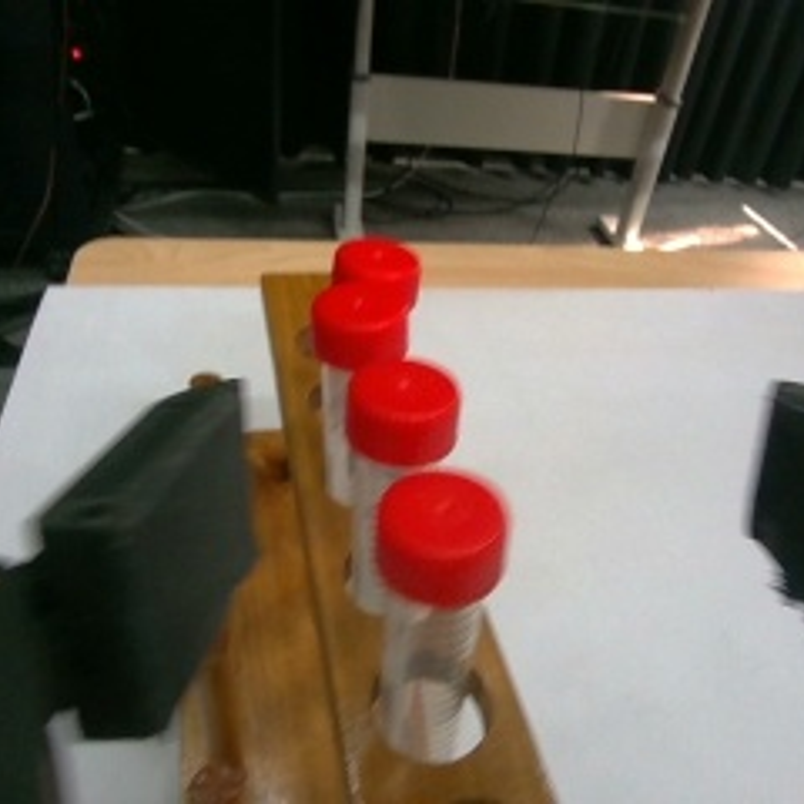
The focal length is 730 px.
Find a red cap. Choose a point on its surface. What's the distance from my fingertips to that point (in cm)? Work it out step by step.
Where the fingertips would meet: at (497, 451), depth: about 11.4 cm
Red cap: at (443, 524), depth: about 11.0 cm
Forward = object depth - fingertip depth = 11.0 - 11.4 = -0.4 cm
Right of the fingertips: about -0.8 cm
Down from the fingertips: about 1.1 cm
Straight-line distance = sqrt(forward^2 + right^2 + down^2) = sqrt((-0.4)^2 + (-0.8)^2 + 1.1^2) = 1.4 cm
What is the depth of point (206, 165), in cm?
174.3
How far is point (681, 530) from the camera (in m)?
0.30
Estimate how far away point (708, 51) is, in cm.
214.1
